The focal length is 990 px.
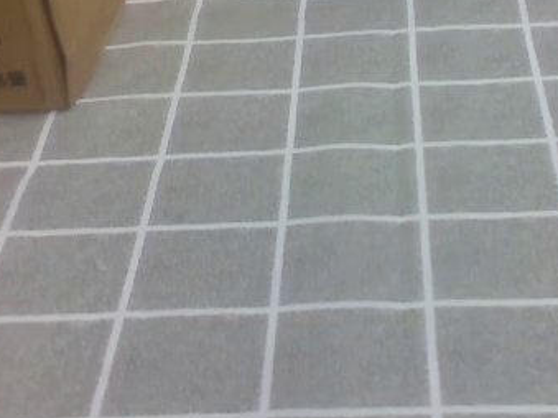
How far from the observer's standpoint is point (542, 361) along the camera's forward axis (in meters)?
0.28

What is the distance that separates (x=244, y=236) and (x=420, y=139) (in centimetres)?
7.8

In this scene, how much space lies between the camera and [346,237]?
329 millimetres

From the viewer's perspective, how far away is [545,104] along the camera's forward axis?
1.220ft

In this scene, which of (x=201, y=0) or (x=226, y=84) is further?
(x=201, y=0)

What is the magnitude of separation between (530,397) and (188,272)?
11.6cm

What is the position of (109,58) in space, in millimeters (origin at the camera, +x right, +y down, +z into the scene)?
(-72, -65, 426)

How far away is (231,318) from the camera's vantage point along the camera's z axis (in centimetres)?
30.7

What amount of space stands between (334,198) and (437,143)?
0.153ft

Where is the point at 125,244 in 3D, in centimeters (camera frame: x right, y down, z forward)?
(-5.1, 1.2, 33.8)

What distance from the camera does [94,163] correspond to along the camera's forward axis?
1.223ft

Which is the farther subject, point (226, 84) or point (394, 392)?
point (226, 84)

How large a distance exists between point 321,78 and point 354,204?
7.9 centimetres

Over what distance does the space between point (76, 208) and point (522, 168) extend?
0.16m

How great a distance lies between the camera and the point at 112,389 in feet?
0.96

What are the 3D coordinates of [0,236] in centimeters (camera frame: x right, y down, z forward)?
(-9.5, 0.9, 34.9)

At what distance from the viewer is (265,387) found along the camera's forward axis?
0.29m

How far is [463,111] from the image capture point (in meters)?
0.37

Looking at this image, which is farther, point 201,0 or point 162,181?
point 201,0

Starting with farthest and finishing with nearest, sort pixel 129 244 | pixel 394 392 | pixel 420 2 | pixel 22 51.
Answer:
pixel 420 2 > pixel 22 51 > pixel 129 244 > pixel 394 392

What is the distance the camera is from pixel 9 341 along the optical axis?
0.31m

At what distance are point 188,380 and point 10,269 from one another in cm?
8.2

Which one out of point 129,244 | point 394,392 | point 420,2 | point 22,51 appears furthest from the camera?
point 420,2
